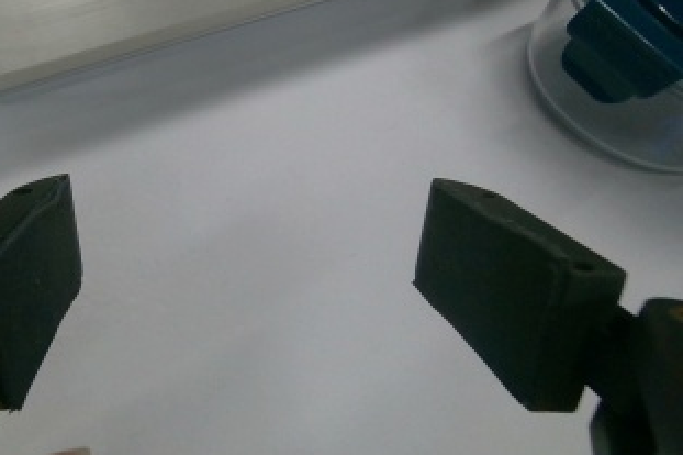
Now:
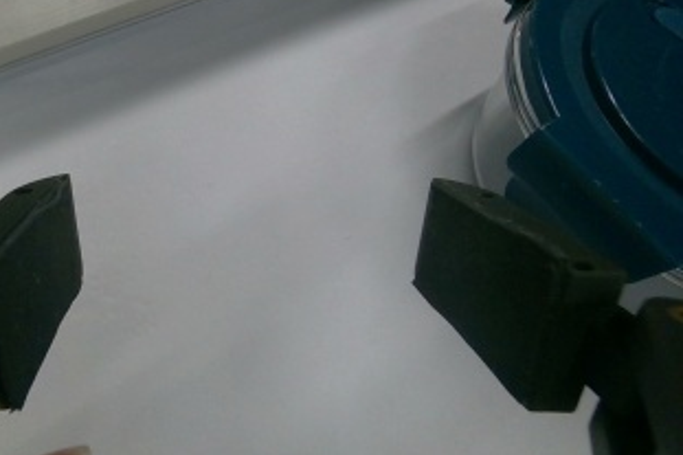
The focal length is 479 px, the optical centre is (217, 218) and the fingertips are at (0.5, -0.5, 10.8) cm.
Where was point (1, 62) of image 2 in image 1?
[39, 77]
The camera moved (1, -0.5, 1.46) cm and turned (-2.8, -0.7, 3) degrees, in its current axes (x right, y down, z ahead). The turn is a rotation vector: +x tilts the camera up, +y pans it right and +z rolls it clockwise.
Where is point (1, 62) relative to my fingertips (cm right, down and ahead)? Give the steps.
Match in image 1: (39, 77)
Lens distortion: small
With the camera's turn undone = (39, 77) rotated by (2.8, 0.7, -3) degrees = (35, 61)
Shift in x = 35 - 1 = 34 px
Pixels from centre = 35 - 217 = -182 px
Depth = (focal length · move right - pixels from centre · move ahead) / shift = (479 · 1 - (-182) · 1.46) / 34 = (479 - (-265.72)) / 34 = 744.72 / 34 = 21.9 cm
Right of the camera = (x - centre x) · depth / focal length = (1 - 217) · 21.9 / 479 = -9.9 cm
Down from the camera = (y - centre y) · depth / focal length = (62 - 218) · 21.9 / 479 = -7.1 cm
From the fingertips = (right, down, depth) - fingertips = (-9.9, -7.1, 21.9) - (0.5, -0.5, 10.8) = (-10.4, -6.6, 11.1) cm
Is that point where the fingertips would close? no
